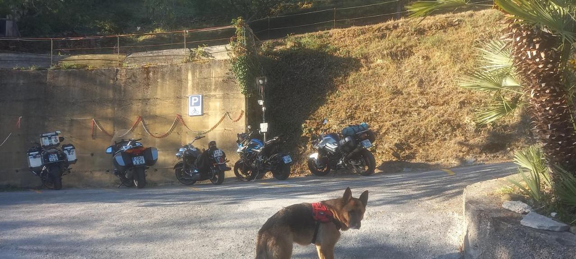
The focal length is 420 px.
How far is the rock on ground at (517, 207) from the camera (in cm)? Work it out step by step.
Opposite edges: (504, 201), (530, 211)
Real span ≈ 26.6 cm
Span in the image = √((530 − 504)² + (211 − 201)²) = 28 px
Depth = focal length × real span / span in the image = 420 × 26.6 / 28 = 399.0 cm
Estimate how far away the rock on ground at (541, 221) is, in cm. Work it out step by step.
Opposite edges: (522, 217), (568, 229)
Real span ≈ 37.8 cm
Span in the image = √((568 − 522)² + (229 − 217)²) = 48 px
Depth = focal length × real span / span in the image = 420 × 37.8 / 48 = 330.7 cm
